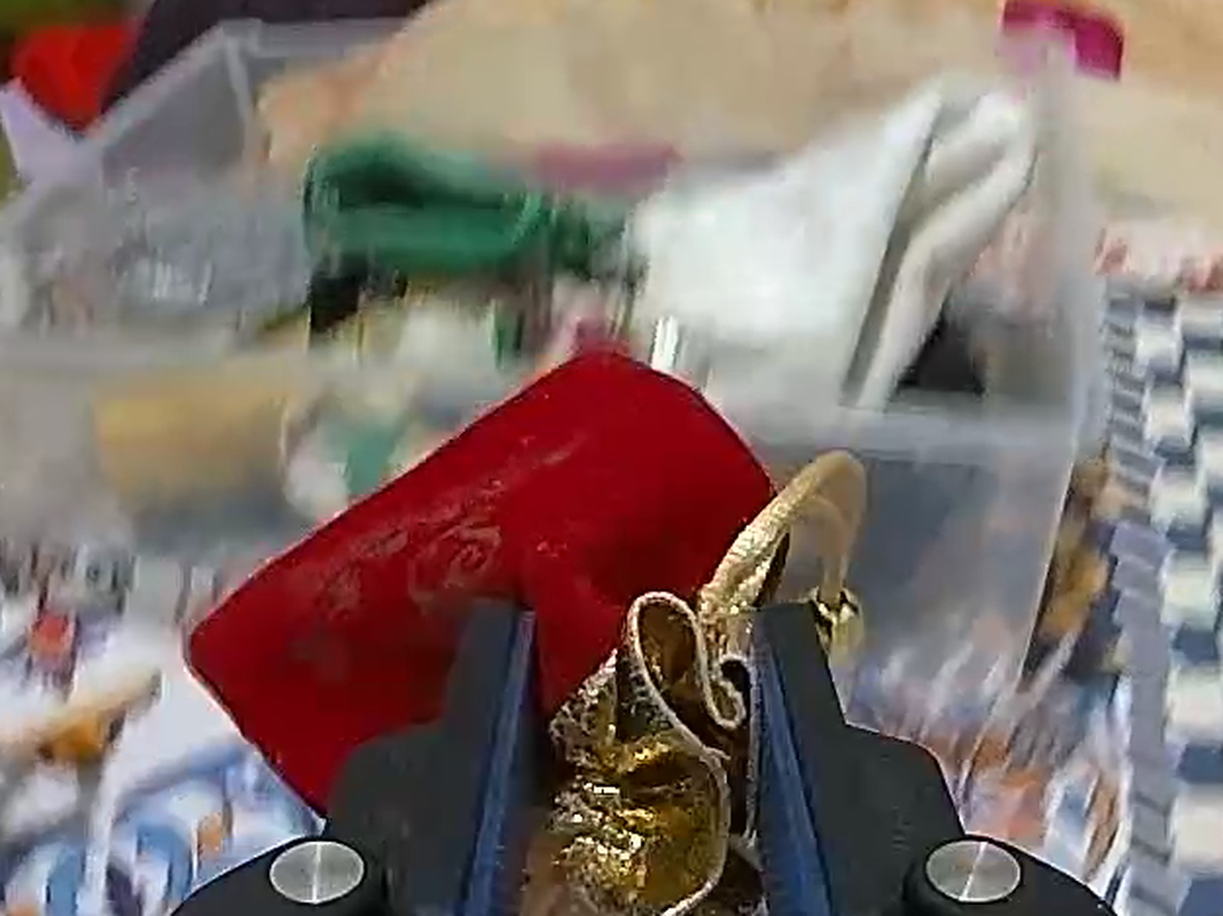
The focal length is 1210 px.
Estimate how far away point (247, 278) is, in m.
0.284
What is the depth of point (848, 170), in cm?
25.5
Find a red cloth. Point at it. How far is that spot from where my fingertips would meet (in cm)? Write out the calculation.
Where the fingertips would meet: pixel (634, 687), depth ≈ 12.9 cm
Red cloth: pixel (600, 489), depth ≈ 13.8 cm
Forward = object depth - fingertip depth = 13.8 - 12.9 = 0.9 cm
Right of the fingertips ≈ -0.4 cm
Down from the fingertips ≈ -2.1 cm
Straight-line distance = √(forward² + right² + down²) = √(0.9² + (-0.4)² + (-2.1)²) = 2.3 cm
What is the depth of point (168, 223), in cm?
29.4
